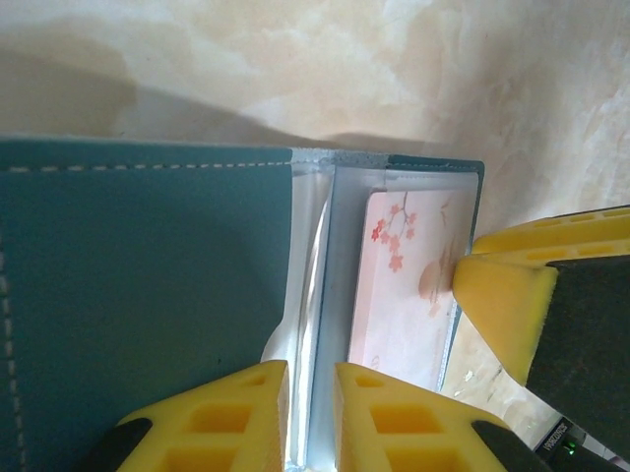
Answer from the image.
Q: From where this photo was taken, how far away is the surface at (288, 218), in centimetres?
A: About 8.9 centimetres
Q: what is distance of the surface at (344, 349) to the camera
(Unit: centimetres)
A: About 10.5 centimetres
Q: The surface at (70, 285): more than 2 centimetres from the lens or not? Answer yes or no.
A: Yes
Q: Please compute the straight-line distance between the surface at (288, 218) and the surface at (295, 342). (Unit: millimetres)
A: About 35 millimetres
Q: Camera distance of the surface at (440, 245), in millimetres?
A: About 124 millimetres
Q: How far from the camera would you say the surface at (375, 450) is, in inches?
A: About 2.2 inches
